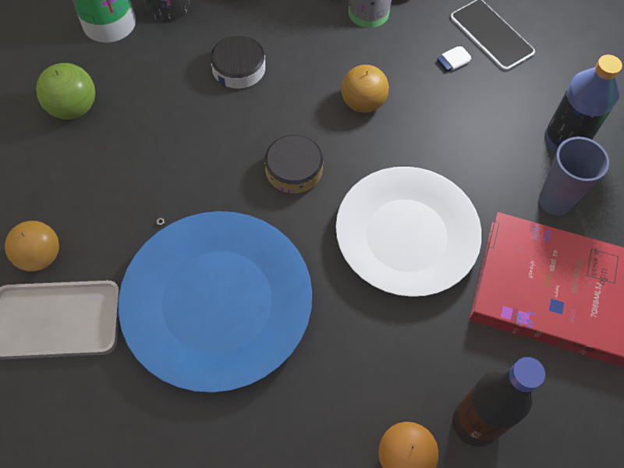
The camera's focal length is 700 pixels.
The plate seen at (409,231) sits 99.5 centimetres from the camera.
The plug seen at (454,58) is at a depth of 112.8 centimetres.
From where the picture was taken, the bottle seen at (585,103) is about 95.4 centimetres away.
The distance between the lens and the can seen at (238,62) is 109.0 centimetres.
Along the camera's viewing axis, the point at (424,338) is 92.8 centimetres out.
From where the picture was taken, the point at (540,208) is about 101.9 centimetres away.
Measured from the camera, the point at (415,458) is 79.8 centimetres away.
Of the pair the point at (488,69) and the point at (65,314), the one farther out is the point at (488,69).
